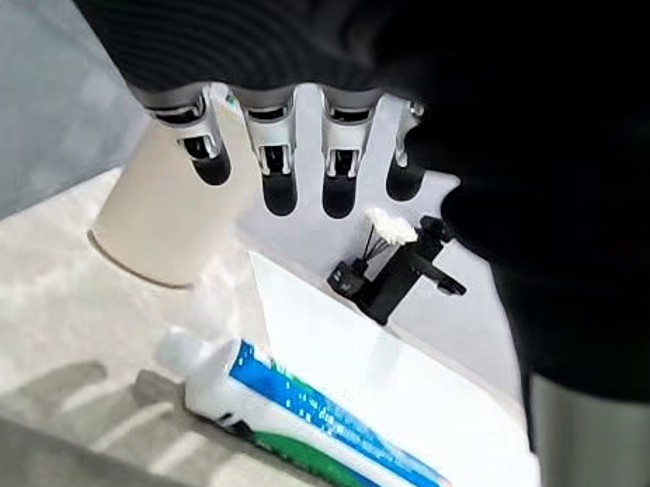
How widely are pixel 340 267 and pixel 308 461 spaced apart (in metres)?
0.506

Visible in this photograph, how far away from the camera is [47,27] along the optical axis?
1.591 ft

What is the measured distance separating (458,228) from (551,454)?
4.2cm

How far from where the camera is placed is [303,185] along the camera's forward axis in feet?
2.075

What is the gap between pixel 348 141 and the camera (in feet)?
0.438

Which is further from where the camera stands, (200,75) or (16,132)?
(16,132)

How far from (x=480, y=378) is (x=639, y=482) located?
78.0 cm

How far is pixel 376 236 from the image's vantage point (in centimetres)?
65.6

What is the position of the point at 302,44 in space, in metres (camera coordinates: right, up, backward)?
(-0.003, 0.029, -0.065)

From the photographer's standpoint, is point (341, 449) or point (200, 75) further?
point (341, 449)

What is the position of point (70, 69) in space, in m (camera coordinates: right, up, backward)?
(-0.293, 0.200, -0.502)

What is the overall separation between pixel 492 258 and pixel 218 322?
0.259 m

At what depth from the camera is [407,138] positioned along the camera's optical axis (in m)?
0.071

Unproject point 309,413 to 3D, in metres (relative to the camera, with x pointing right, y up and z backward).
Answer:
(-0.007, -0.071, -0.180)

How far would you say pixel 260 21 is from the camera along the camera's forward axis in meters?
0.062

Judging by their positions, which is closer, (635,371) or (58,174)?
(635,371)

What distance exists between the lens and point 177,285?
0.990 ft

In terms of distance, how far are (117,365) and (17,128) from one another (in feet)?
1.492

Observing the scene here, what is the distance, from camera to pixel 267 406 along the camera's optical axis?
6.77 inches

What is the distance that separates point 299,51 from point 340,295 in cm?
59.5

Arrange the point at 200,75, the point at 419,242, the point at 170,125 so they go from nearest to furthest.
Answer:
1. the point at 200,75
2. the point at 170,125
3. the point at 419,242

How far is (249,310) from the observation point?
1.174 ft

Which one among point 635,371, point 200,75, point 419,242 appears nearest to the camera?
point 635,371
